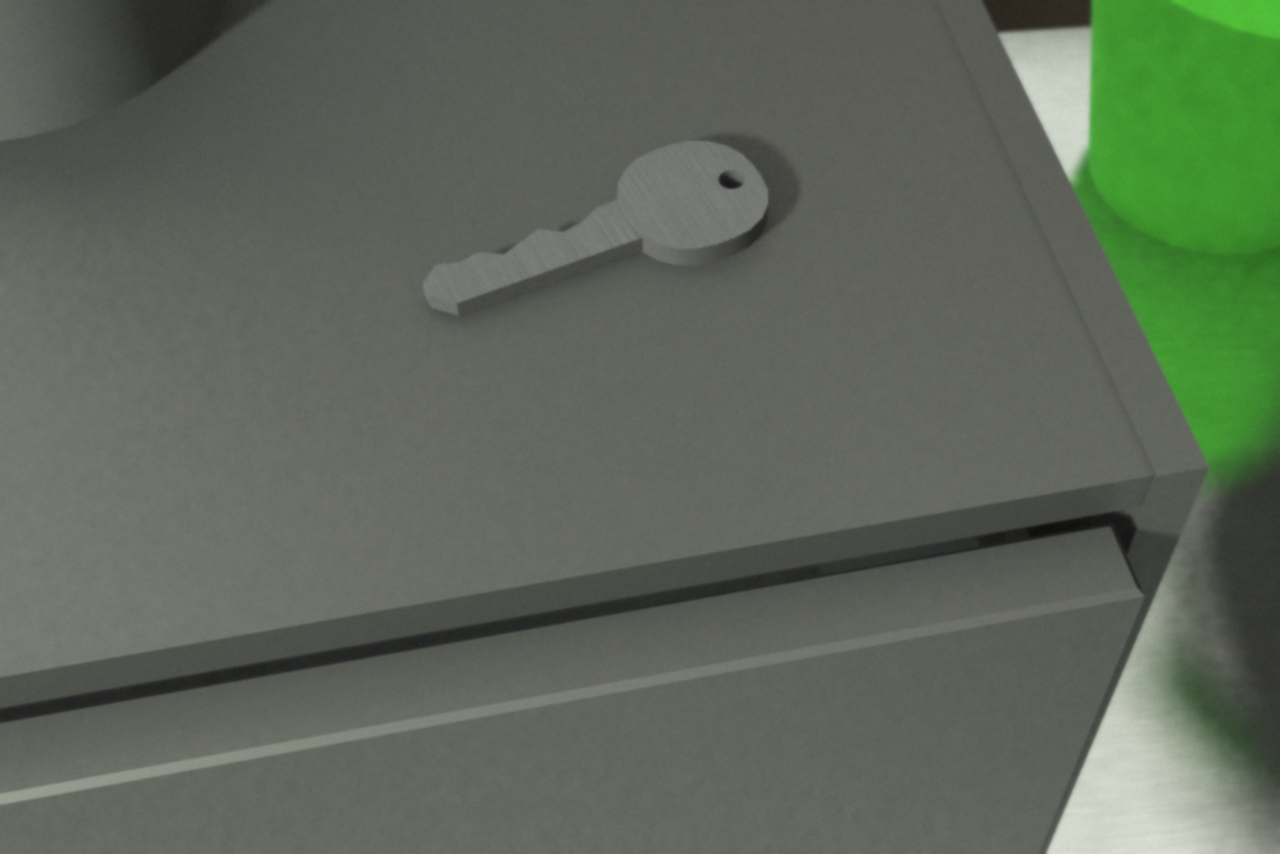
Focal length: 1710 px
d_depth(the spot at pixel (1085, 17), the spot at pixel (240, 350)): 85 cm
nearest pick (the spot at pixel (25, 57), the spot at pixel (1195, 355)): The spot at pixel (25, 57)
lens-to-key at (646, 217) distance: 25 cm
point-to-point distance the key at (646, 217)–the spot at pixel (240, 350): 6 cm
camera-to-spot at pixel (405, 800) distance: 23 cm
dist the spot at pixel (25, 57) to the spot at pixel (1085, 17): 93 cm
